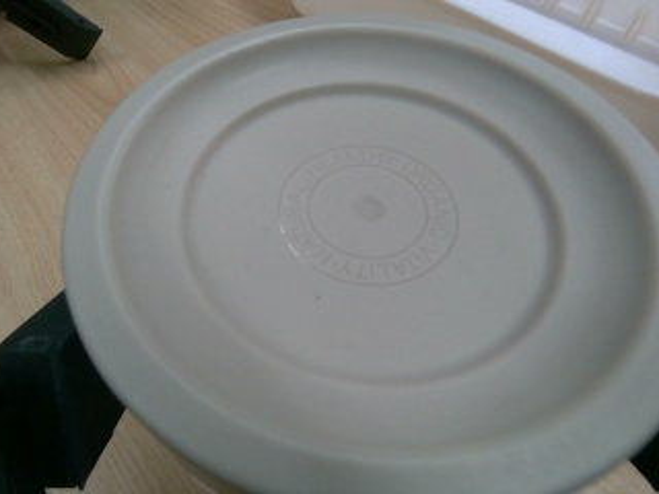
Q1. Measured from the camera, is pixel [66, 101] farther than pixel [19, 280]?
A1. yes

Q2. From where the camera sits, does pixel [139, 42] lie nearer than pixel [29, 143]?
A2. no

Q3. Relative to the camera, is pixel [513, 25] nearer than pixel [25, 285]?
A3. no

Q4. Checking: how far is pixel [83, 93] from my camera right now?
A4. Measured from the camera, pixel [83, 93] is 22.5 cm away.

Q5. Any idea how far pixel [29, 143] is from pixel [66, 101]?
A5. The 3D distance between pixel [29, 143] and pixel [66, 101] comes to 3.2 cm.

